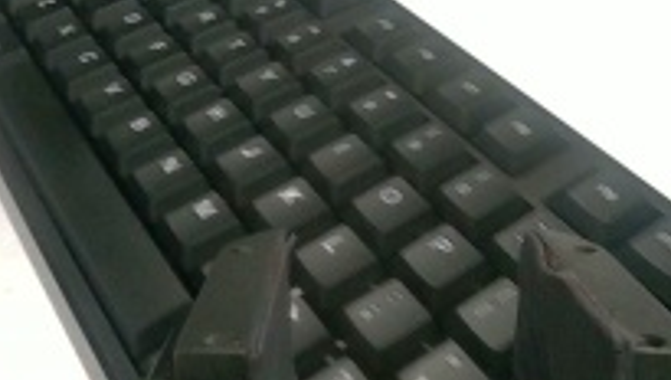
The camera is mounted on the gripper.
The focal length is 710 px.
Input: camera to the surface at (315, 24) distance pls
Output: 0.217 m
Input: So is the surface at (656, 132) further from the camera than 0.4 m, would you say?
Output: nope
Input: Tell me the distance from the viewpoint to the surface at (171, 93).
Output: 0.200 m
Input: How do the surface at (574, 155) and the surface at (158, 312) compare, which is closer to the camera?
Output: the surface at (158, 312)
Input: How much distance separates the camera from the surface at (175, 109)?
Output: 0.197 m
